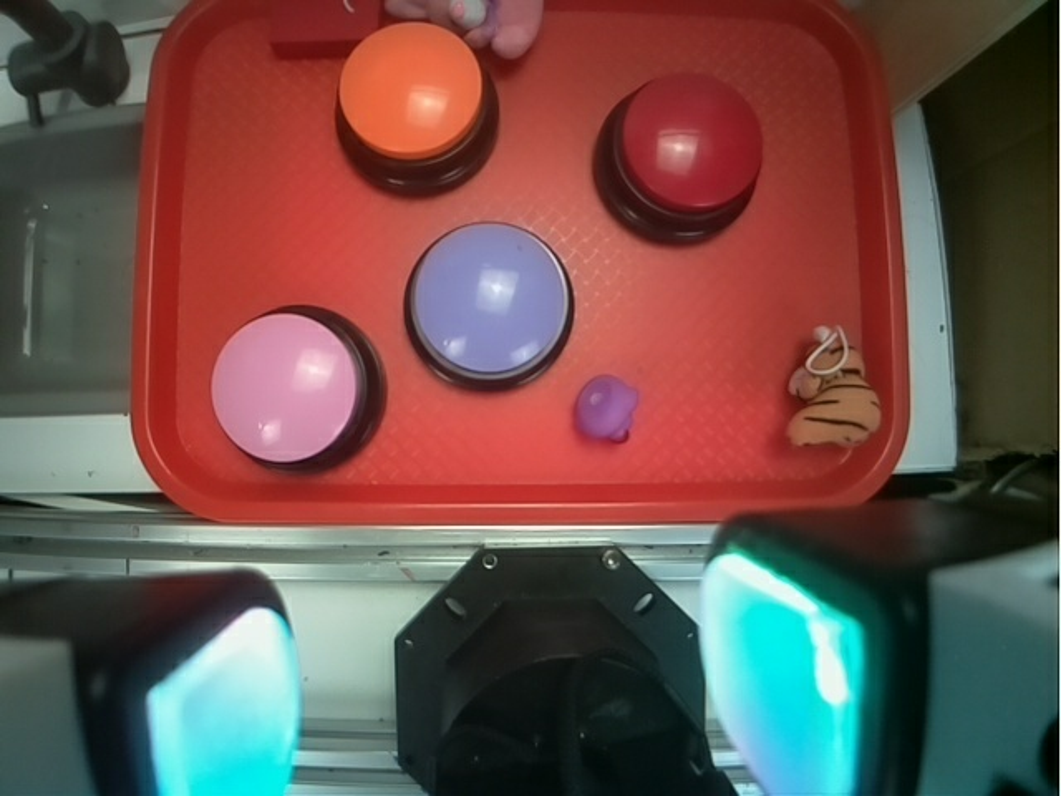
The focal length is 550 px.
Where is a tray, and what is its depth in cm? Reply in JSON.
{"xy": [166, 249], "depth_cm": 26.7}
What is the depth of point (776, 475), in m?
0.276
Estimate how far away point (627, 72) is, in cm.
28.3
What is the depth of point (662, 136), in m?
0.250
